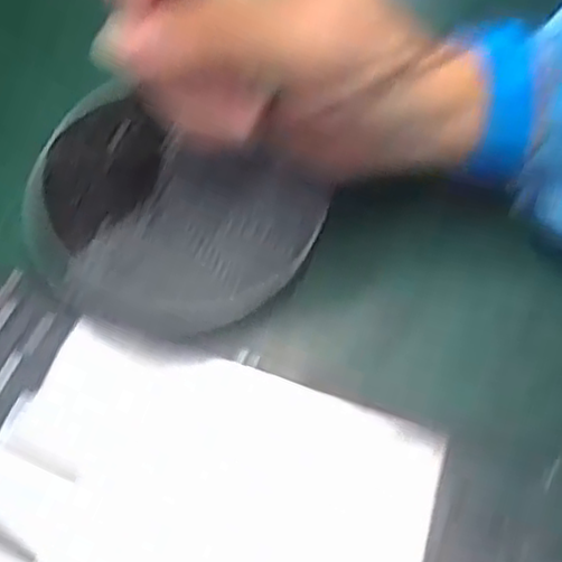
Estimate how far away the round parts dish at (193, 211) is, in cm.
31.3
